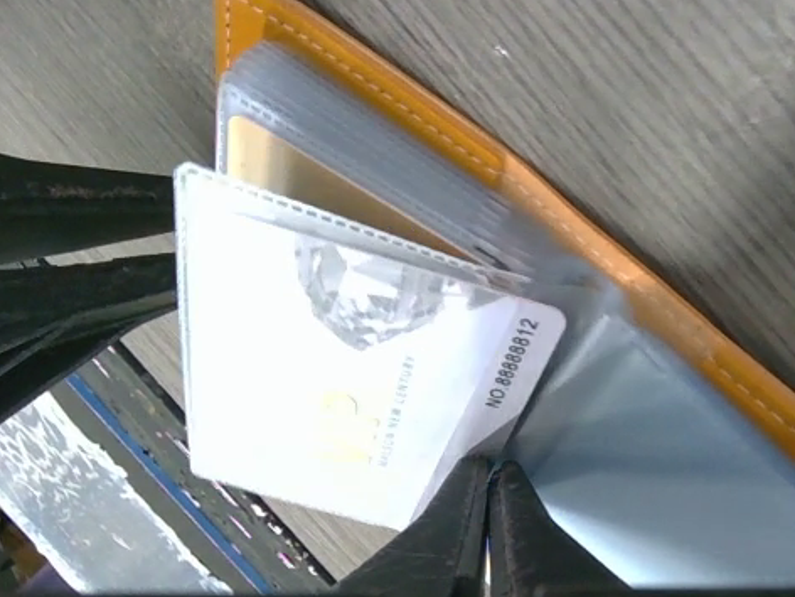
whats the distance to the card holder at (263, 16) from the gripper fingers
Give it in millimeters. Answer in JSON.
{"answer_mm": 92}

